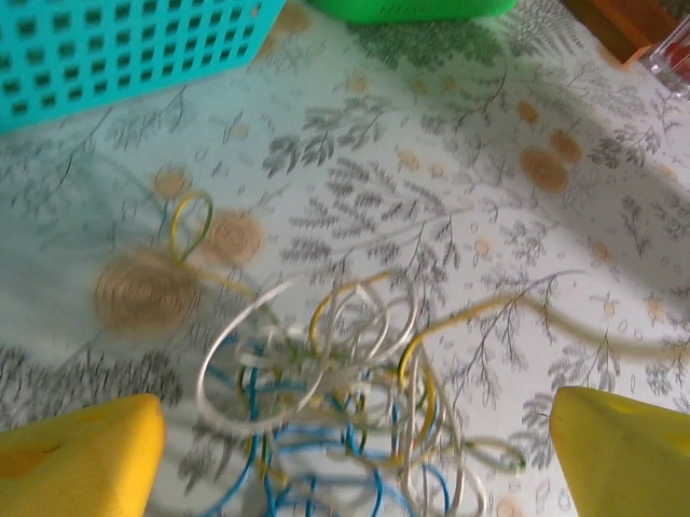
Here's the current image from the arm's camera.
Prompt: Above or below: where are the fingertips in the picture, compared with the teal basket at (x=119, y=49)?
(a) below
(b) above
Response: a

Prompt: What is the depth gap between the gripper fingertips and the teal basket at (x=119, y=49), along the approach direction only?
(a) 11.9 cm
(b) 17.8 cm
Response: a

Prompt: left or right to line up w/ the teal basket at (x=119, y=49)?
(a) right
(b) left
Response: b

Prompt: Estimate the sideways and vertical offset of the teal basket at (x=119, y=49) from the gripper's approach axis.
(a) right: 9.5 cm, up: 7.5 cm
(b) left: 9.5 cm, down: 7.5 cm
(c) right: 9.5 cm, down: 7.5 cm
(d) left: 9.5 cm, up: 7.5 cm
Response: d

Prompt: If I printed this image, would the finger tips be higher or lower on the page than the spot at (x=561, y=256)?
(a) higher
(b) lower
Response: b

